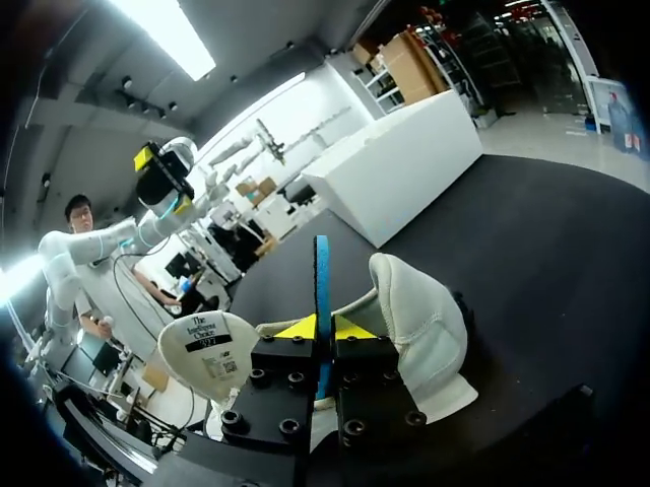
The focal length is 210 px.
[request] Let me know the depth of the thin blue insole @ (322, 275). No need to be exact.
[reply] 10 cm.
[request] Could you check if pixel (260, 307) is closer to the camera than 20 cm?
[reply] No.
[request] Would you say pixel (277, 114) sits under 220 cm away from the camera?
[reply] No.
[request] From this vantage point, how far off is pixel (340, 300)? No need to be exact.
[reply] 29 cm.
[request] Camera-wise, pixel (282, 267) or pixel (223, 159), which is closer?
[reply] Pixel (282, 267).
